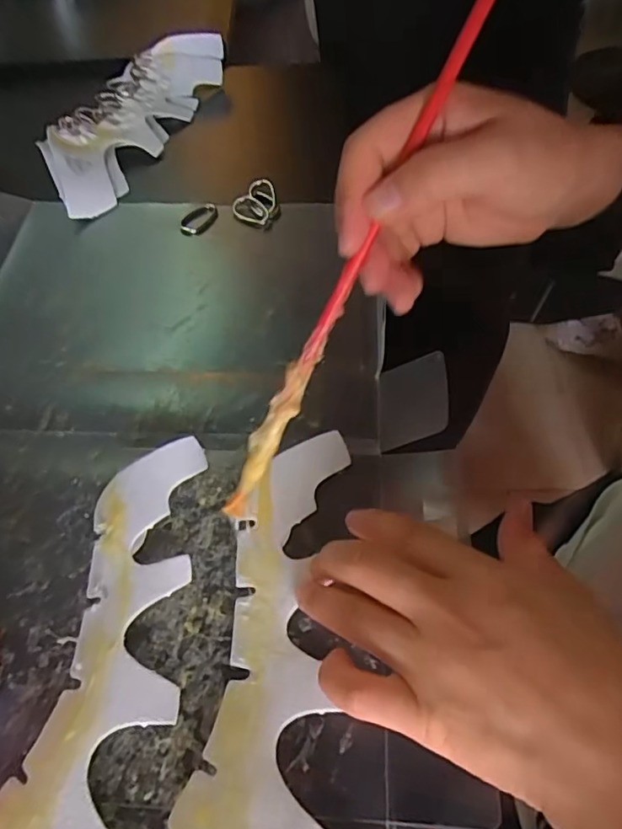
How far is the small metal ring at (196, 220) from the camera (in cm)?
42.1
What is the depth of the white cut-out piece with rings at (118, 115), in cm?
47.3
